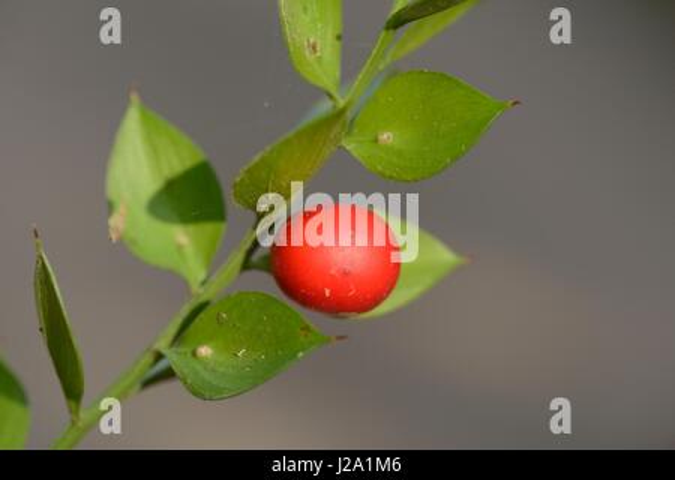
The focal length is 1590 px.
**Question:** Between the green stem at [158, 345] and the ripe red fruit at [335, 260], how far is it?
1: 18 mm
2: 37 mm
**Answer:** 1

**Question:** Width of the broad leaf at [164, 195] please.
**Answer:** 11 mm.

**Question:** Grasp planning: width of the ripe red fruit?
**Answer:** 12 mm.

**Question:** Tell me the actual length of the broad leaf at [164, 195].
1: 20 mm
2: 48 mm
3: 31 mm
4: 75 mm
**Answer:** 1

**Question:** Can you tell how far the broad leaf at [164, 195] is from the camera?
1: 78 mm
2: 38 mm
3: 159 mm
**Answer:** 3

